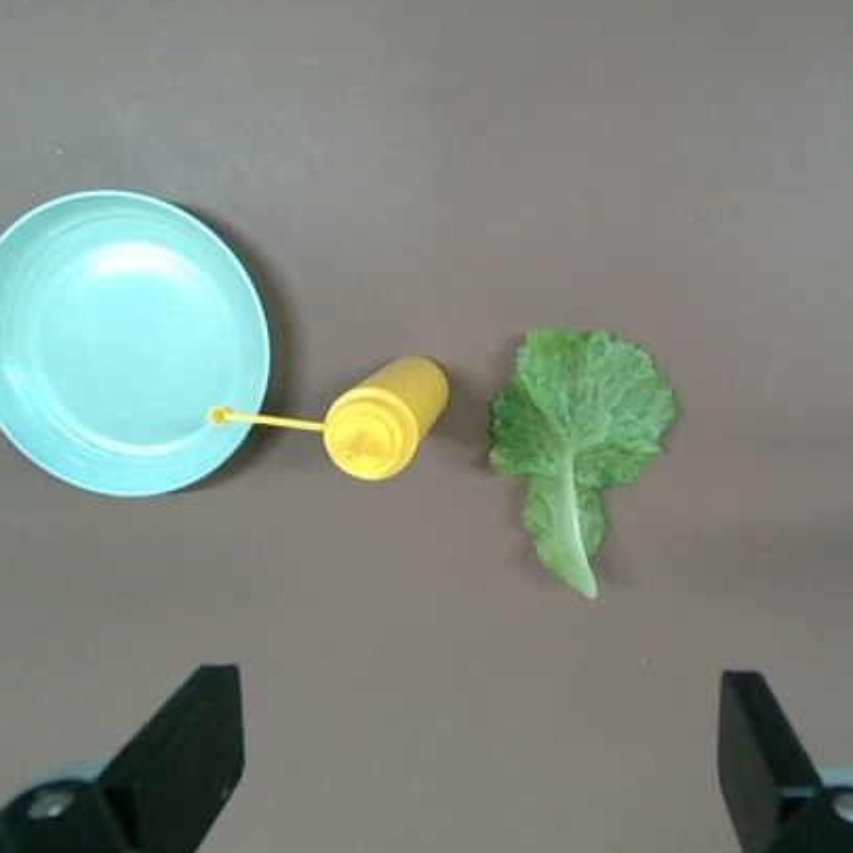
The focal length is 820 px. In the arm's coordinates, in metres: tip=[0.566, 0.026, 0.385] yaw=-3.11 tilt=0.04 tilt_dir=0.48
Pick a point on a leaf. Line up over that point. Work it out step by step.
Leaf: pixel (586, 409)
Going straight down, the gripper lands at: (540, 409)
Gap right in the image ~ 0.029 m
Gap up in the image ~ 0.000 m
Image right, in the arm's axes = (cos(yaw), sin(yaw)) = (cos(-3.11), sin(-3.11)) = (-1.000, -0.032)
Image up, in the arm's axes = (-sin(yaw), cos(yaw)) = (0.032, -1.000)
Move = gap right * image right + gap up * image up = 0.029 * (-1.000, -0.032) + 0.000 * (0.032, -1.000) = (-0.029, -0.001) m
Goal = tip + move = (0.566, 0.026) + (-0.029, -0.001) = (0.537, 0.025) m
Length of the move = sqrt((-0.029)**2 + (-0.001)**2) = 0.029 m
Already lined up (within 0.02 m)? 0.029 >= 0.02, so no
